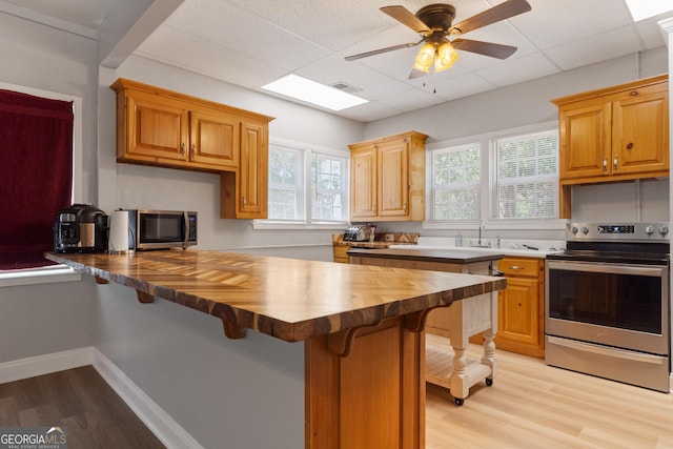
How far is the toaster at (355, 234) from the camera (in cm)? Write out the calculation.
Endpoints: (343, 233), (371, 233)
Physical span ~ 37.0 cm
Span in the image = 371 - 343 = 28 px
Focal length ~ 380 px
Distance from the camera = focal length * physical span / span in the image = 380 * 37.0 / 28 = 502.1 cm
